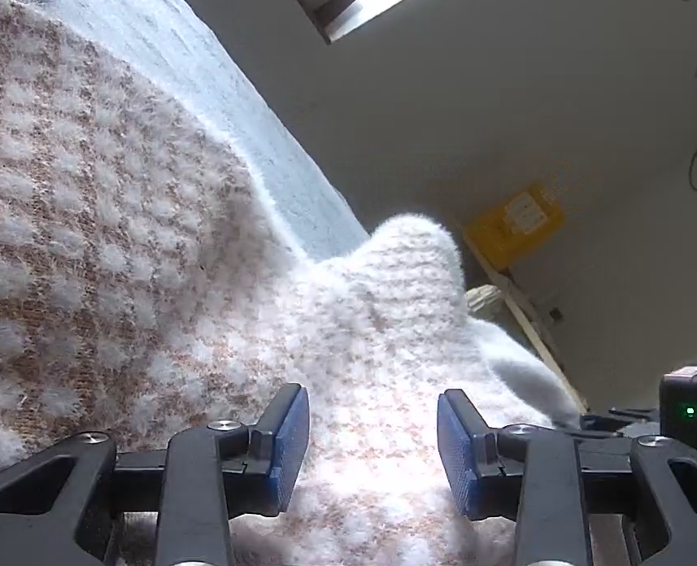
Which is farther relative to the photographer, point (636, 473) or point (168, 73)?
point (168, 73)

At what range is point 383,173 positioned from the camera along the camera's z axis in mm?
1692

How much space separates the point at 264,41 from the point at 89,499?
137.5 cm

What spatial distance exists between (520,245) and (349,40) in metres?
0.78

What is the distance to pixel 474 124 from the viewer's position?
5.510 feet

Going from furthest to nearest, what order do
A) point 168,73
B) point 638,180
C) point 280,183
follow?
point 638,180 > point 280,183 > point 168,73

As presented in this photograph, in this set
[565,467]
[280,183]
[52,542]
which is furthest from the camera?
[280,183]

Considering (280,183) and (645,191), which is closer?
(280,183)

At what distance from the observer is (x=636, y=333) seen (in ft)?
6.24

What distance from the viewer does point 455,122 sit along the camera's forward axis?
1653mm

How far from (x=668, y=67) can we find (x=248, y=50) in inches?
54.92

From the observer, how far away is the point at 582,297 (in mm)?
2058

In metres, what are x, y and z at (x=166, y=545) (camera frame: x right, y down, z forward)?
(-0.024, 0.034, 0.073)

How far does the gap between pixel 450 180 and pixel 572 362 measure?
2.438 feet

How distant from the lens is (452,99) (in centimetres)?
159.8

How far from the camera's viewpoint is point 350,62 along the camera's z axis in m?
1.42

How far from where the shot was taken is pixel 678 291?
189.6cm

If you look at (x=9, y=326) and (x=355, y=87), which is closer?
(x=9, y=326)

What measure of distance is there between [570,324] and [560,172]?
0.53m

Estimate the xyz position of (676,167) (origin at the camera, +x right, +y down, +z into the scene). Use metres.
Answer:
(1.277, -0.441, 2.117)

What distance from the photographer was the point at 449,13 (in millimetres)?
1407

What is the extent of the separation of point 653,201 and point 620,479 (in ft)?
7.62

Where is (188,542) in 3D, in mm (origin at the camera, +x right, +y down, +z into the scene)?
(-21, 34, 74)
